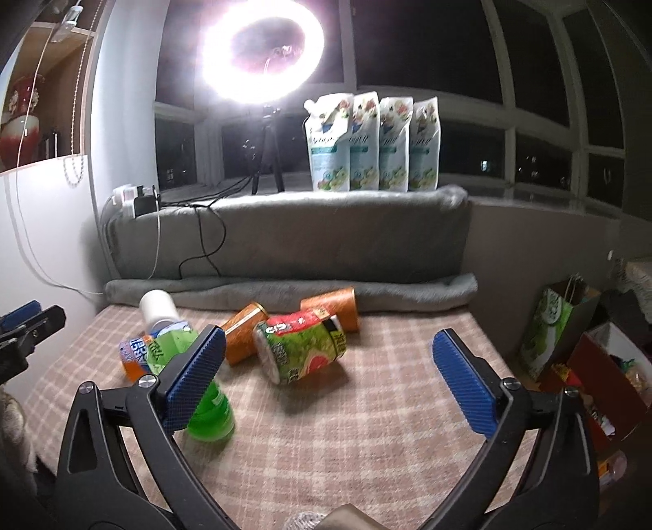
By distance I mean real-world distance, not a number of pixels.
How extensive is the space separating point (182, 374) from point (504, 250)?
0.556 m

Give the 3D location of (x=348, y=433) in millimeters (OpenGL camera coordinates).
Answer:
(22, -184, -216)

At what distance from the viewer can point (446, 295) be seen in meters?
0.395

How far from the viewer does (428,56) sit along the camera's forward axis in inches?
34.47

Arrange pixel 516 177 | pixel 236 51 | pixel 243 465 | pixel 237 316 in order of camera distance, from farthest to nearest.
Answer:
pixel 516 177, pixel 236 51, pixel 237 316, pixel 243 465

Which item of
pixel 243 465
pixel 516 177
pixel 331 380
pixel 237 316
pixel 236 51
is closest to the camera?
pixel 243 465

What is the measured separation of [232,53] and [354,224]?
0.477 m

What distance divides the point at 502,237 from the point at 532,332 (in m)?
0.310

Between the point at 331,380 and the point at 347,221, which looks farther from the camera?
the point at 347,221

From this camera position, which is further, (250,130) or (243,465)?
(250,130)

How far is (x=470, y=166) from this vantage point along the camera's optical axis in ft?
3.564

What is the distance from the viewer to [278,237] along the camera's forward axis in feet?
1.451

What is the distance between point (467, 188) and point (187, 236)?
1.205 m

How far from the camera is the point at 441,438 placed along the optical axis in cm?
19.2

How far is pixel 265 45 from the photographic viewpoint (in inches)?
16.60

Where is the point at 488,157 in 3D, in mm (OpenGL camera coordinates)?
(856, 533, -1060)

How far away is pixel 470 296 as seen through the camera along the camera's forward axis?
38.8 cm

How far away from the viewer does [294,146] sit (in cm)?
112.0

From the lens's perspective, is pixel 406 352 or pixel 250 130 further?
pixel 250 130

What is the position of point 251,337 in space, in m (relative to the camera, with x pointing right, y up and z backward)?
(-0.102, -0.107, -0.314)

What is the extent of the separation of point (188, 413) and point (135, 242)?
566 mm

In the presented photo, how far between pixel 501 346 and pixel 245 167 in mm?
1290

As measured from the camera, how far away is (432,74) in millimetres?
912
